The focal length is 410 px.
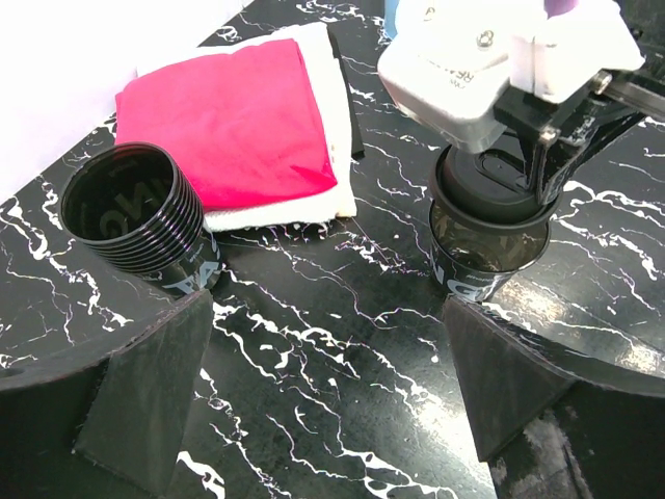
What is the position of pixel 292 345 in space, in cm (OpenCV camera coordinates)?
(-3.8, 8.4, 36.7)

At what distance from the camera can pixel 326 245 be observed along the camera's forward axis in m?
0.413

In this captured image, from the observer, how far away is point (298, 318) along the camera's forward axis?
1.242 feet

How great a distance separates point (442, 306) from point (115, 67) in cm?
49.4

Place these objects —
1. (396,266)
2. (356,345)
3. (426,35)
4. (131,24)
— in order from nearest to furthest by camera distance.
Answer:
(426,35) < (356,345) < (396,266) < (131,24)

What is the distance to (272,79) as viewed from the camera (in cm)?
45.2

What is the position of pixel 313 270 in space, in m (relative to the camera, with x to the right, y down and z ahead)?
(-0.020, 0.017, 0.401)

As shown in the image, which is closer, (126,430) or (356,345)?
(126,430)

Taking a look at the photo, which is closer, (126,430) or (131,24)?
(126,430)

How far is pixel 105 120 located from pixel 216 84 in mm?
187

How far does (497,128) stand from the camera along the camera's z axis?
0.406ft

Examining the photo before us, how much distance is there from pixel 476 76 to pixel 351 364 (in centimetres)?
28.5

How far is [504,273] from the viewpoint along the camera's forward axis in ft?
0.936

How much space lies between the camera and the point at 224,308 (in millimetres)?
390

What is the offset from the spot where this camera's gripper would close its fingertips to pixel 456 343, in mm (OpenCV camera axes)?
(44, 12, -11)

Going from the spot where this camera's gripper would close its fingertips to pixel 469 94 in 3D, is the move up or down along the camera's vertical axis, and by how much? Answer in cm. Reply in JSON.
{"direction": "up", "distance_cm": 6.3}

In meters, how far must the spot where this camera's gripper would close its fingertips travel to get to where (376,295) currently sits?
0.238

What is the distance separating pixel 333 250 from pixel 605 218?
0.895 ft

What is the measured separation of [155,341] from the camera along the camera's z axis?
4.04 inches

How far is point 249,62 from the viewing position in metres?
0.470

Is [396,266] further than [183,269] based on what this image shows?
Yes

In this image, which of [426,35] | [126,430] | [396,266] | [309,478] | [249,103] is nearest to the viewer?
[126,430]

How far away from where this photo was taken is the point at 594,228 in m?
0.396

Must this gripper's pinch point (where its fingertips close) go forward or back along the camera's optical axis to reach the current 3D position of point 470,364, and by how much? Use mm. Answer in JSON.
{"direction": "back", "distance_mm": 25}

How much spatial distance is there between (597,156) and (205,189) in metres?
0.415

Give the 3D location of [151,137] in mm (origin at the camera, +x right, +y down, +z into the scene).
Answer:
(-192, -121, 423)

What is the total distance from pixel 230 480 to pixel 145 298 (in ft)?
0.625
